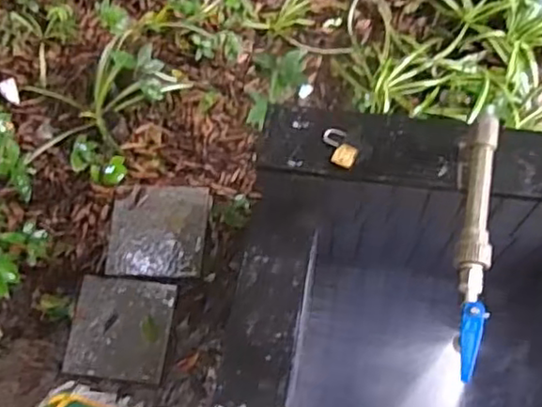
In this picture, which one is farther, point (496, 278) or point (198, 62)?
point (198, 62)

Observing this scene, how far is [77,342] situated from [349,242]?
1.884 ft

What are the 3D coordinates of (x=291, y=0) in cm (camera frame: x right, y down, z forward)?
(4.8, -46.4, 146.5)

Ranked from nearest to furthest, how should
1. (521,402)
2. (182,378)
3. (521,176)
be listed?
1. (521,176)
2. (521,402)
3. (182,378)

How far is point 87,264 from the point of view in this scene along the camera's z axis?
1.31m

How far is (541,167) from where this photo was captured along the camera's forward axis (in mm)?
846

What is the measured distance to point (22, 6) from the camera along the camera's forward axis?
1.47 metres

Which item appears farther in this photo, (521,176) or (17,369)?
(17,369)

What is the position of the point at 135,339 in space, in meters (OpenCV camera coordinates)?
(-0.263, 0.266, 1.259)

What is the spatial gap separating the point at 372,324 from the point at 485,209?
554 mm

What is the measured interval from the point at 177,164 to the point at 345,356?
1.738ft

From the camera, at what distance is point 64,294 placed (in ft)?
4.28

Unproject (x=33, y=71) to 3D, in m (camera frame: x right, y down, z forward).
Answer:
(-0.524, -0.290, 1.438)

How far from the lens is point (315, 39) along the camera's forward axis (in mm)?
1464

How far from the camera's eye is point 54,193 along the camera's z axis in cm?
135.7

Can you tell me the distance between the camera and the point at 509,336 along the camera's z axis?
1.13 meters

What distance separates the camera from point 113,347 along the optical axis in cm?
125.5

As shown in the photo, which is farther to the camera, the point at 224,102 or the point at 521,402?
the point at 224,102

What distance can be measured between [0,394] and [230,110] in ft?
2.42

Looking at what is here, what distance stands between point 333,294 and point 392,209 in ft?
1.00

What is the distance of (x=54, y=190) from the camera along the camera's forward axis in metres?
1.36

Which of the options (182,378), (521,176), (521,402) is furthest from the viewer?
(182,378)

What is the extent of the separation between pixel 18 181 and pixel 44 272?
0.644 ft
